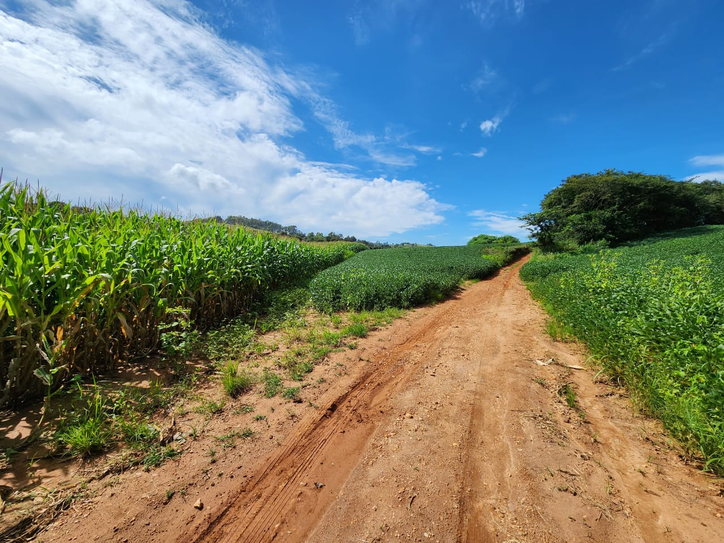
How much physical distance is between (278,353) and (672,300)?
5.93 m

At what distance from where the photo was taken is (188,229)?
7297 millimetres

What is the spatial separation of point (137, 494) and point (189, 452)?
44 cm

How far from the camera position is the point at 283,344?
5.11m

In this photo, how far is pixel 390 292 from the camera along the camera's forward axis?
8.41m

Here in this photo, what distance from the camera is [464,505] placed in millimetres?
2098

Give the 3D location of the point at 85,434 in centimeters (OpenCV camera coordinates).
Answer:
(-238, 140, 238)

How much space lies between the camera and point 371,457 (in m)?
2.55

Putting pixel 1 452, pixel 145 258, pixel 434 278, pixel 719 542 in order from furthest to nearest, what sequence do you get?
pixel 434 278 > pixel 145 258 > pixel 1 452 > pixel 719 542

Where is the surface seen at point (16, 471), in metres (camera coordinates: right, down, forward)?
(-2.66, 1.54, 2.13)

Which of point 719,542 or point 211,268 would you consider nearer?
point 719,542

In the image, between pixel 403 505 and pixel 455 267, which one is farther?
pixel 455 267

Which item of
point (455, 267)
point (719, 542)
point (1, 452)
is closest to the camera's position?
point (719, 542)

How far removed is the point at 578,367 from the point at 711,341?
1.71 m

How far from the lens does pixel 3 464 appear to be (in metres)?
2.18

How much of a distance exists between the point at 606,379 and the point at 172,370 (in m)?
6.24

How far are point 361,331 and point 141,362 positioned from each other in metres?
3.68

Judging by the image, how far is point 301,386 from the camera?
3719mm

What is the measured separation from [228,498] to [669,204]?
146ft

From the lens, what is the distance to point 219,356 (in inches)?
174

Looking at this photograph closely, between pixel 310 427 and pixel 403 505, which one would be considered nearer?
pixel 403 505

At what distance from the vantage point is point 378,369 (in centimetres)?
440

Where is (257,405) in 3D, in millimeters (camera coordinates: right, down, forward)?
(-1225, 1576, 3250)
